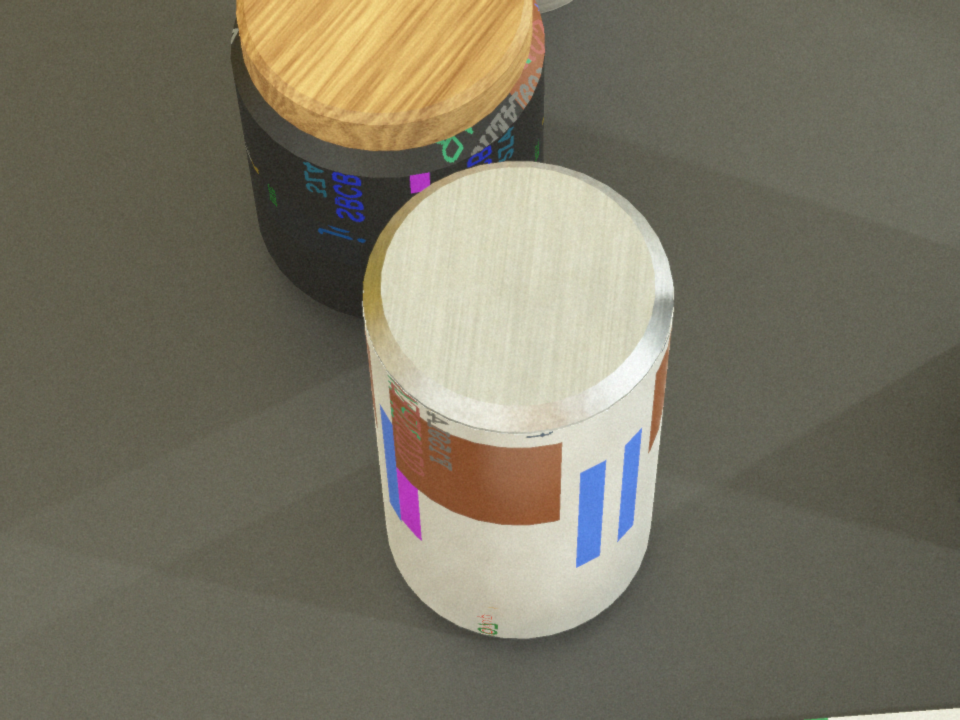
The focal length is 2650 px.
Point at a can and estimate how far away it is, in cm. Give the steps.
Location: (518, 393)
Opposite edges: (373, 400), (663, 400)
Apparent size = 663 − 373 = 290 px
True size ≈ 6.3 cm
Distance from the camera = focal length × true size / apparent size = 2650 × 6.3 / 290 = 57.6 cm
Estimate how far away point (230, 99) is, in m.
0.727
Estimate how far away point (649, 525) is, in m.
0.648
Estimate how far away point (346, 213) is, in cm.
64.2
